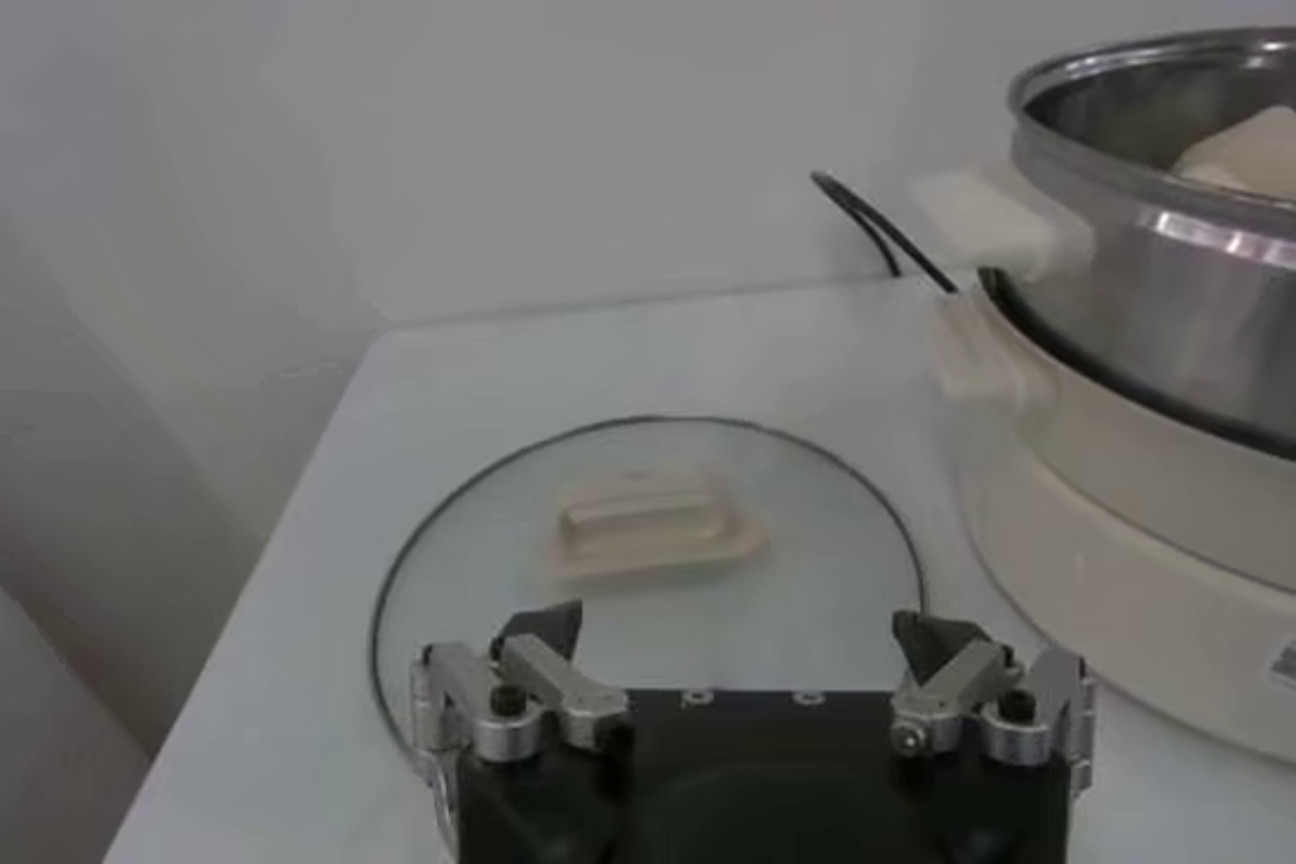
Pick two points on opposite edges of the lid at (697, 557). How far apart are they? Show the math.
Physical size ≈ 27.6 cm
Opposite edges: (389, 578), (911, 543)
Size in pixels = √((911 − 389)² + (578 − 543)²) = 523 px
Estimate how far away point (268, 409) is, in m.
0.658
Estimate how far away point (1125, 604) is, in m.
0.302
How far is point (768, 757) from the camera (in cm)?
14.0
